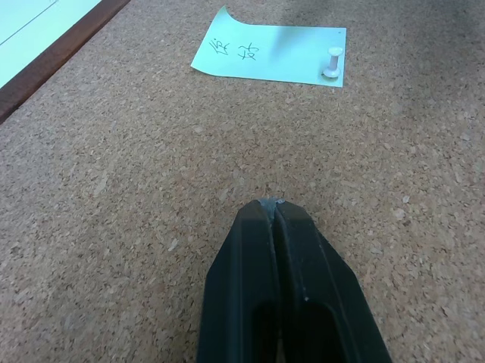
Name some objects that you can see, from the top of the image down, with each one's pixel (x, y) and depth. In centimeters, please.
light blue paper note: [229, 47]; 16.6 cm
white push pin: [332, 71]; 14.3 cm

